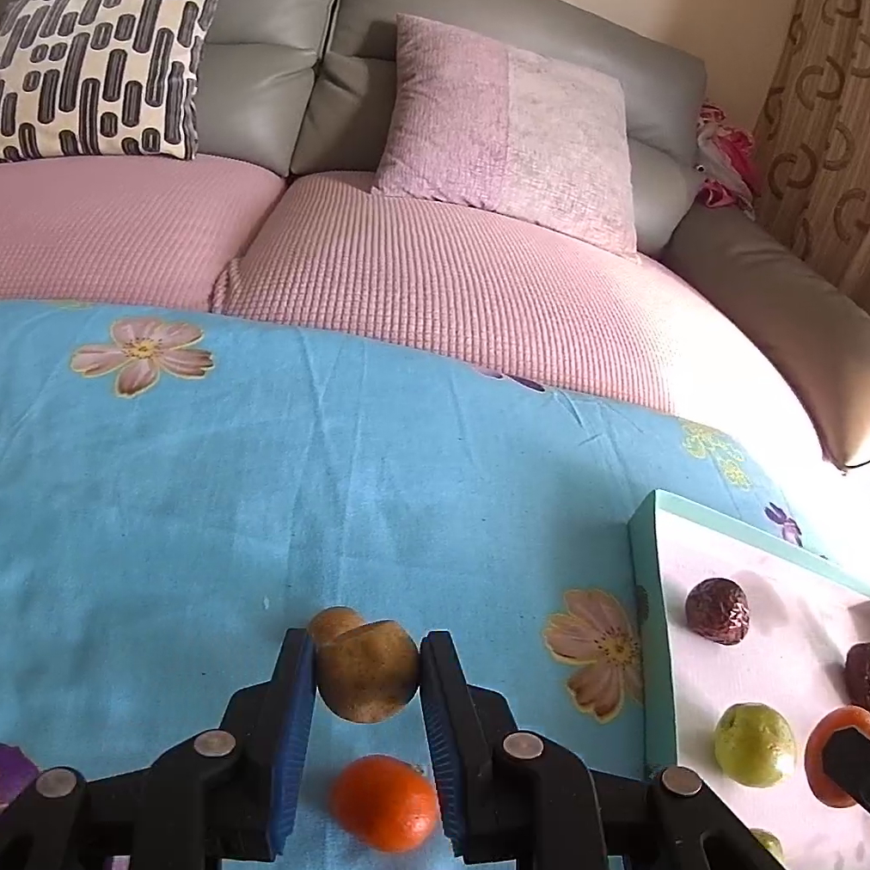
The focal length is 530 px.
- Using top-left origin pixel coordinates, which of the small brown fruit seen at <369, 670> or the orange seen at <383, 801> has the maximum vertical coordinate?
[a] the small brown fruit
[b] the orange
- b
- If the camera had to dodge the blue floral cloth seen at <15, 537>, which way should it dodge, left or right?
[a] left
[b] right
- b
